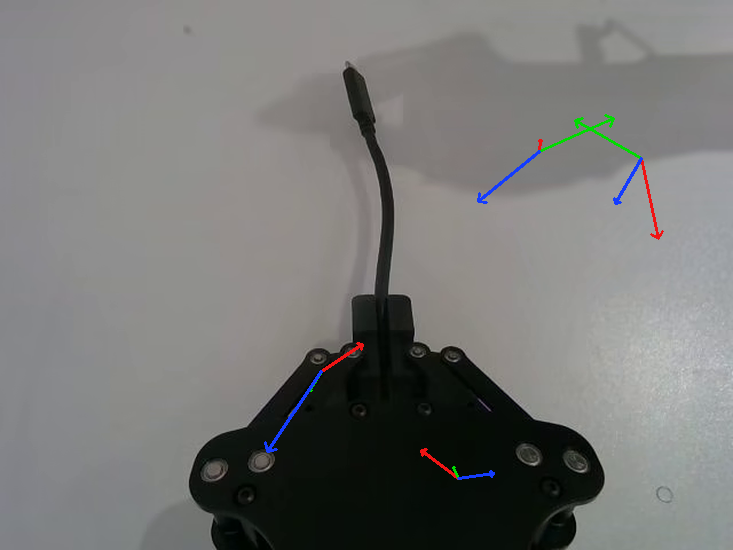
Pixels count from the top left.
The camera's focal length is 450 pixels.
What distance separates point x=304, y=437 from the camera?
about 4.3 inches
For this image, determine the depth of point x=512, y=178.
about 8.5 inches
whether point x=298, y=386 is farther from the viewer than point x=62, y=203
no
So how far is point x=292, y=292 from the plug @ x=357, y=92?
about 3.8 inches
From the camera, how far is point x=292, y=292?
about 8.3 inches
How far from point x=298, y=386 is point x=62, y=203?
about 6.7 inches
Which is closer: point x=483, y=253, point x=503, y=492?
point x=503, y=492
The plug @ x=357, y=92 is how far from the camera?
about 8.2 inches
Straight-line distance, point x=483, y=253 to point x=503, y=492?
about 4.9 inches
